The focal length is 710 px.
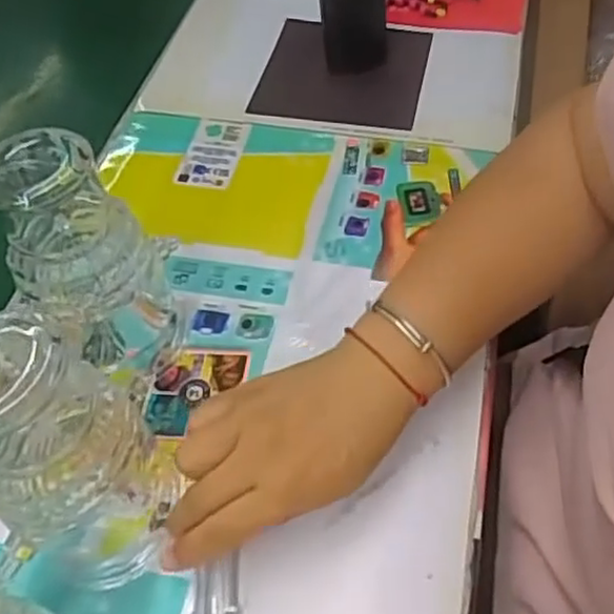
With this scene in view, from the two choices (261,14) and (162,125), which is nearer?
(162,125)

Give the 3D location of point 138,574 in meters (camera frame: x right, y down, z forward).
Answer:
(-0.088, 0.141, 0.425)

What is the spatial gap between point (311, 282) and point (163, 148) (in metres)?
0.19

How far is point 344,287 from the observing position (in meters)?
0.51

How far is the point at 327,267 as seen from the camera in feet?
1.69

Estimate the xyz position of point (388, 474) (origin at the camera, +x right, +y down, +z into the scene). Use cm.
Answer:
(5.0, 9.7, 43.6)

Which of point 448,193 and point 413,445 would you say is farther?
point 448,193

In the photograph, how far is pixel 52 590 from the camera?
419 mm

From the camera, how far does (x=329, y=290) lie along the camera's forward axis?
1.666ft

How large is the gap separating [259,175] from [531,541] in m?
0.33

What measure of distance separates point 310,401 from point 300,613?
0.11m

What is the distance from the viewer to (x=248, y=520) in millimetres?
374

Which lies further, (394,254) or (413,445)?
(394,254)

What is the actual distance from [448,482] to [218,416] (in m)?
0.14

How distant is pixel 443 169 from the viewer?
0.56 meters

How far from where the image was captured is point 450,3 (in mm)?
676

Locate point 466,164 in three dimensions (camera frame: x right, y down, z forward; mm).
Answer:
(129, -115, 557)

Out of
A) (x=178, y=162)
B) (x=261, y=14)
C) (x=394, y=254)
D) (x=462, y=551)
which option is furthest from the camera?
(x=261, y=14)

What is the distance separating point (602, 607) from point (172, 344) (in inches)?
11.74

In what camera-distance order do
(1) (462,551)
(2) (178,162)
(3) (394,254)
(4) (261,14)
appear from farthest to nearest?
(4) (261,14), (2) (178,162), (3) (394,254), (1) (462,551)

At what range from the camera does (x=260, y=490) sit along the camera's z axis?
1.226 ft

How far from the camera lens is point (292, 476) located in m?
0.37

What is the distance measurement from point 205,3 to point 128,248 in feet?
1.34
